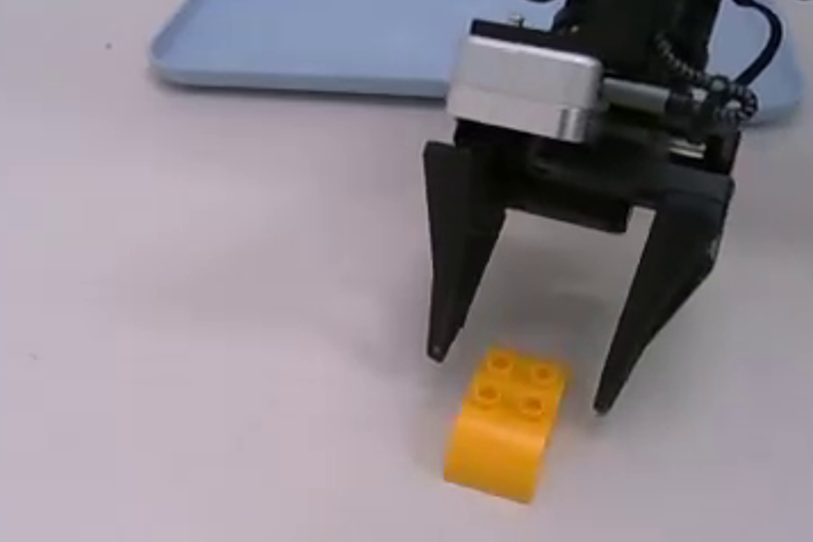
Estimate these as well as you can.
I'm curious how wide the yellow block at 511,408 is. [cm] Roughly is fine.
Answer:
3 centimeters.
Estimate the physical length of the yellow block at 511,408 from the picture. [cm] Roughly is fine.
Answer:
5 centimeters.
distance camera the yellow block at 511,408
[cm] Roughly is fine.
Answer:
30 centimeters.
